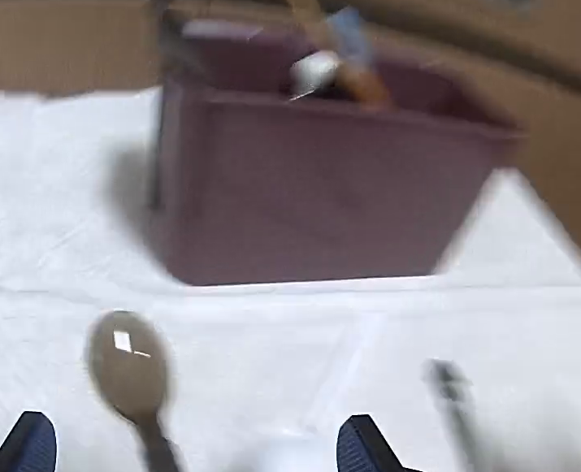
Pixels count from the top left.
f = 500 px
Between the point at (x=209, y=369) and the point at (x=371, y=354), which is further from where the shot was taken?
A: the point at (x=371, y=354)
B: the point at (x=209, y=369)
A: the point at (x=371, y=354)
Between the point at (x=570, y=261) and the point at (x=189, y=273), which is further from where the shot was taken?
A: the point at (x=570, y=261)
B: the point at (x=189, y=273)
A: the point at (x=570, y=261)
Between the point at (x=517, y=88) and the point at (x=246, y=410), which is further from where the shot was taken?
A: the point at (x=246, y=410)
B: the point at (x=517, y=88)
B: the point at (x=517, y=88)
Work out how far the point at (x=201, y=156) is from the camera's viewpoint.
A: 80 mm
B: 198 mm
C: 126 mm
B: 198 mm
